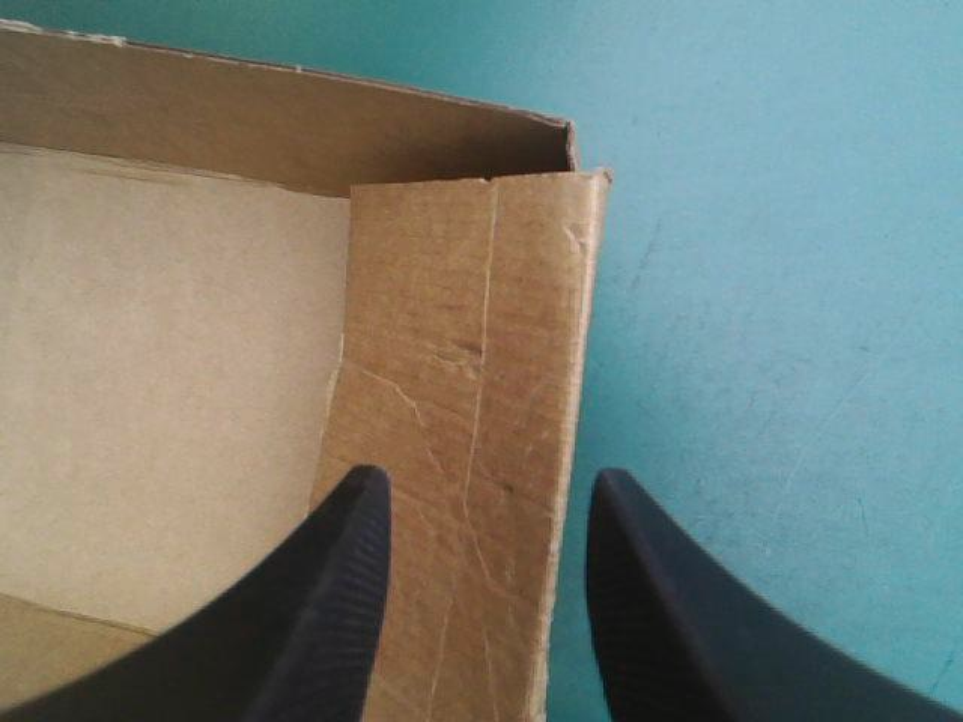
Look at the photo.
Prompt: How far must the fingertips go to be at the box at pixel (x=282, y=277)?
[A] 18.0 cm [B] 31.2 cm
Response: A

